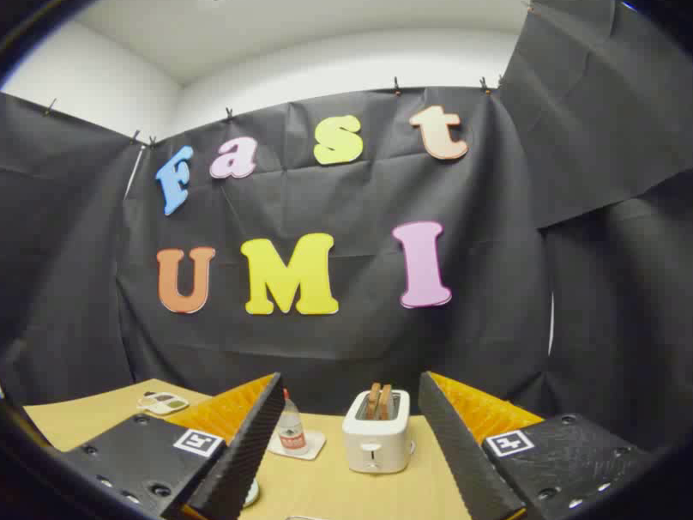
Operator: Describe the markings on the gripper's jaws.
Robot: Each jaw has a square black-and-white marker on it.
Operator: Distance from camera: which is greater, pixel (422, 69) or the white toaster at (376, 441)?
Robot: Pixel (422, 69).
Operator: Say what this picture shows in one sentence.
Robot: A two-jawed gripper faces a wooden table holding a white toaster and a bottle, with colourful letters on a black cloth behind it.
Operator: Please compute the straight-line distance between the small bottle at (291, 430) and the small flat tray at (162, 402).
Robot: 550 mm.
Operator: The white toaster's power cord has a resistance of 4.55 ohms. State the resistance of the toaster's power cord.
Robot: The toaster's power cord has a resistance of 4.55 ohms.
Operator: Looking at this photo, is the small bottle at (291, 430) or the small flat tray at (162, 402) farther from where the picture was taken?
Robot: The small flat tray.
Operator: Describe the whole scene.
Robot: A wide-angle view looks past two black and orange gripper jaws toward a light wooden table with a white toaster, a bottle and a few pale items on it. Behind the table, black cloth is clipped up in front of white walls. Colourful letters on the cloth spell "Fast UMI".
